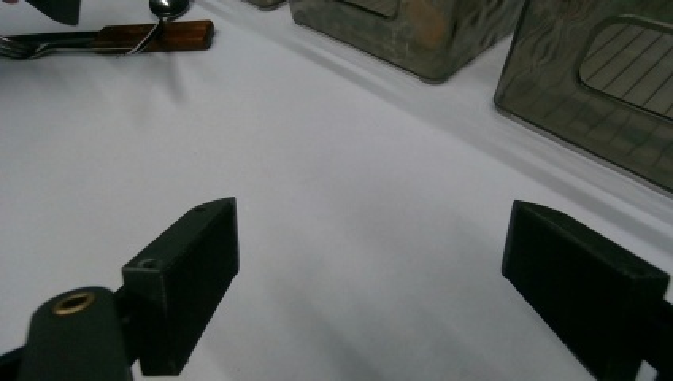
Looking at pixel (164, 188) and pixel (630, 356), the one further back is pixel (164, 188).
The camera is separated from pixel (205, 223) by 7.9 cm.
The additional distance from the camera to pixel (373, 35), beyond pixel (316, 178), is 5.3 cm.
